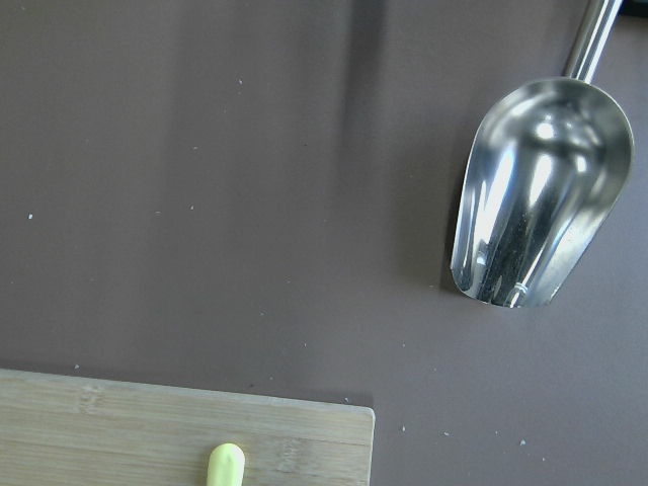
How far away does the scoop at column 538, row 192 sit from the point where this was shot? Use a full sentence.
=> The z-distance from the camera to the scoop at column 538, row 192 is 305 mm.
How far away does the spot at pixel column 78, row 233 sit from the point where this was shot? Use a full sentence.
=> The z-distance from the camera to the spot at pixel column 78, row 233 is 329 mm.
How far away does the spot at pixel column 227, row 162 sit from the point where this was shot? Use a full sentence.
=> The z-distance from the camera to the spot at pixel column 227, row 162 is 331 mm.
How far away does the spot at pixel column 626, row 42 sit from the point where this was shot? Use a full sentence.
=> The z-distance from the camera to the spot at pixel column 626, row 42 is 333 mm.
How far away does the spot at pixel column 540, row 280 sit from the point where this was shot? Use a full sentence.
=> The z-distance from the camera to the spot at pixel column 540, row 280 is 305 mm.
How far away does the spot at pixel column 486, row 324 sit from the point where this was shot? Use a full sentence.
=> The z-distance from the camera to the spot at pixel column 486, row 324 is 322 mm.
